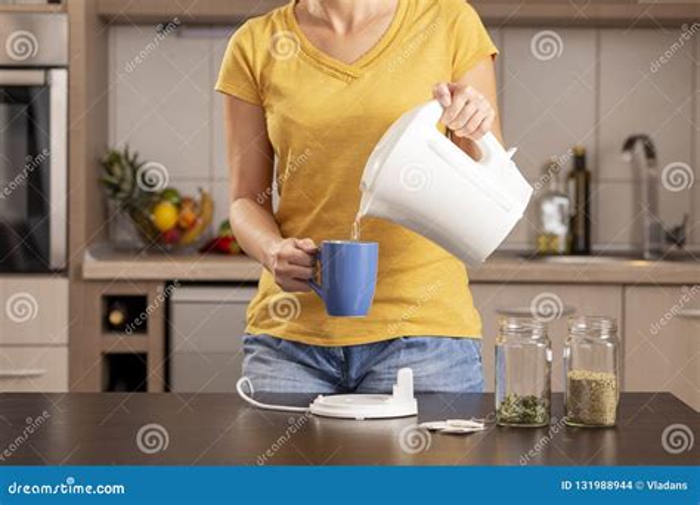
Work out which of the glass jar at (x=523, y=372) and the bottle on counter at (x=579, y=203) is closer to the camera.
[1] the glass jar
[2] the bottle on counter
[1] the glass jar

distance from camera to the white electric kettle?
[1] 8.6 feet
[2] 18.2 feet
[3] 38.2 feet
[1] 8.6 feet

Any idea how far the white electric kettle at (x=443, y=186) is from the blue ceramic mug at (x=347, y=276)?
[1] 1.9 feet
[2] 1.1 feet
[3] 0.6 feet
[3] 0.6 feet

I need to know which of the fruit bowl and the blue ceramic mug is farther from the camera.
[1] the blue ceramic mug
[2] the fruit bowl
[2] the fruit bowl

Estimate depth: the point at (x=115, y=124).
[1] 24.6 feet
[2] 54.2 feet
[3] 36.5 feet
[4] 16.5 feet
[4] 16.5 feet

